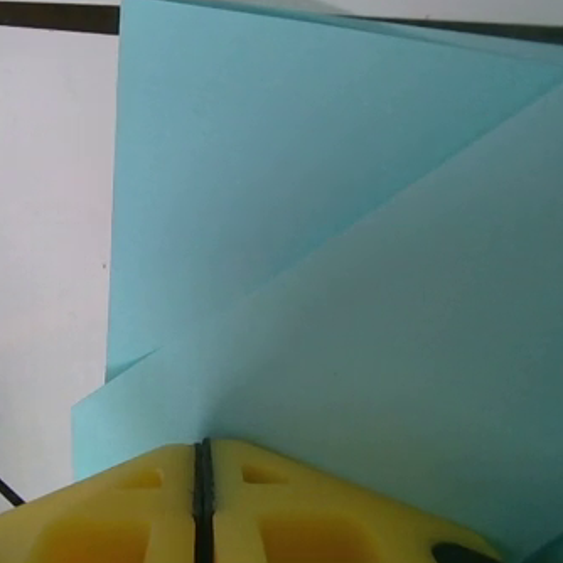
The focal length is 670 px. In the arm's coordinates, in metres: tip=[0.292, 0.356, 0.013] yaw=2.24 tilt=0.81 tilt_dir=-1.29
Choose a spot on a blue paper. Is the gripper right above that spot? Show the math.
Blue paper: at (504, 346)
Spot straight below the gripper: (210, 474)
Error right in the image ≈ 0.039 m
Error up in the image ≈ 0.029 m
Image right, in the arm's axes = (cos(yaw), sin(yaw)) = (cos(2.24), sin(2.24)) = (-0.620, 0.784)
Image up, in the arm's axes = (-sin(yaw), cos(yaw)) = (-0.784, -0.620)
Move = error right · image right + error up · image up = 0.039 · (-0.620, 0.784) + 0.029 · (-0.784, -0.620) = (-0.047, 0.013) m
Goal = tip + move = (0.292, 0.356) + (-0.047, 0.013) = (0.245, 0.369) m
Length of the move = √((-0.047)² + 0.013²) = 0.049 m
Lined up (within 0.02 m)? 0.049 ≥ 0.02, so no
